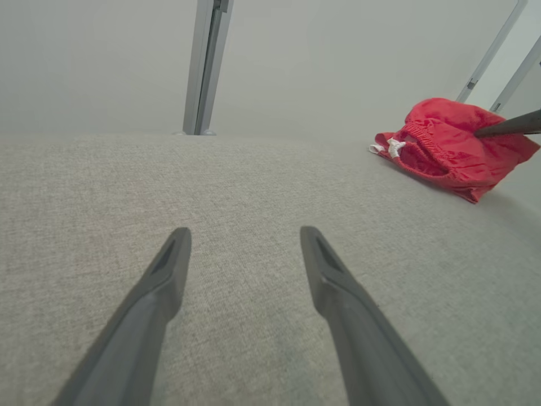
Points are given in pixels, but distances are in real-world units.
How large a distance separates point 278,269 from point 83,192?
0.415 ft

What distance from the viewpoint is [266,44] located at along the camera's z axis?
58.9 cm

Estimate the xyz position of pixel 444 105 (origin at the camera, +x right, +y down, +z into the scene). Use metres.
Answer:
(0.231, -0.130, 0.384)

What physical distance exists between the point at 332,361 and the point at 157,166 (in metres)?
0.18

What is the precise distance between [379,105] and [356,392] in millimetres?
962

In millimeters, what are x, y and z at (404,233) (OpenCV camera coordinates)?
(108, 25, 230)

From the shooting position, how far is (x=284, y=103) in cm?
70.4

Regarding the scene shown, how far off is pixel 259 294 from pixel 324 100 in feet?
2.38

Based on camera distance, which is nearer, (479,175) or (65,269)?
(65,269)

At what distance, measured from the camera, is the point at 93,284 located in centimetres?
11.1

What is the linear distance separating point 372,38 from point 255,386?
2.730 ft

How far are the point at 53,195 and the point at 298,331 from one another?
0.507ft

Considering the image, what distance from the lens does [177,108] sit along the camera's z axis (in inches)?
21.92

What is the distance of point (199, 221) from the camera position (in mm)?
166

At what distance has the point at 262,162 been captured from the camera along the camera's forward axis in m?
0.27

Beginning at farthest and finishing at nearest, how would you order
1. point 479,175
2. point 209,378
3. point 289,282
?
point 479,175 > point 289,282 > point 209,378

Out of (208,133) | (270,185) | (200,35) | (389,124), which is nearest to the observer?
(270,185)

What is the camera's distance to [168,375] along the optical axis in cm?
9.3

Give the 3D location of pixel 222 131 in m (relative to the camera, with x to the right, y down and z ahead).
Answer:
(-0.114, -0.171, 0.662)

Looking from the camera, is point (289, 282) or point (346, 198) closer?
point (289, 282)

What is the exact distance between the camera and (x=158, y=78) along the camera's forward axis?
503 millimetres

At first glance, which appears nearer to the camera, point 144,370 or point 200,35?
point 144,370

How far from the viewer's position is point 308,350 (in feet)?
0.39
